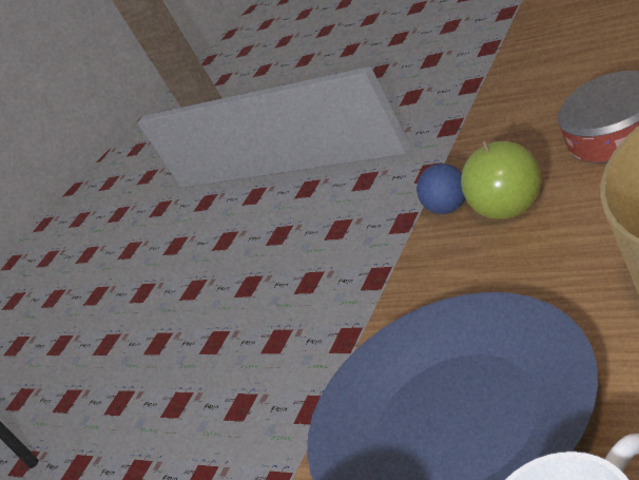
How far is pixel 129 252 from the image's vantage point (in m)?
2.857

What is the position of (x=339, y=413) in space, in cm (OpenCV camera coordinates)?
(1.4, 12.1, 65.7)

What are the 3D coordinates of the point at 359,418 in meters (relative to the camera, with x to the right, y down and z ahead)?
(0.027, 0.124, 0.653)

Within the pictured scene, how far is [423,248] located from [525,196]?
0.325 feet

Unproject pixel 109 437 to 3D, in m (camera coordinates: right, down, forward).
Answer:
(-0.491, 0.460, 2.195)

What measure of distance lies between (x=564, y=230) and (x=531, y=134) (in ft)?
0.483

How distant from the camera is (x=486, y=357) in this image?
0.649 metres

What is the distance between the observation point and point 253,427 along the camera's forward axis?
1.987 meters

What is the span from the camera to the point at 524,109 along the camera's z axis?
2.875 ft

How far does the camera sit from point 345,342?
2.063 meters

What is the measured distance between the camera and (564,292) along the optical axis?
0.668 m

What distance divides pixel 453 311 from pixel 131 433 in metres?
1.629

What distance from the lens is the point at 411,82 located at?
112.24 inches

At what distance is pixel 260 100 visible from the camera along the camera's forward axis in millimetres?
2618

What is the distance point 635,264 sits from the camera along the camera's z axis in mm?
556
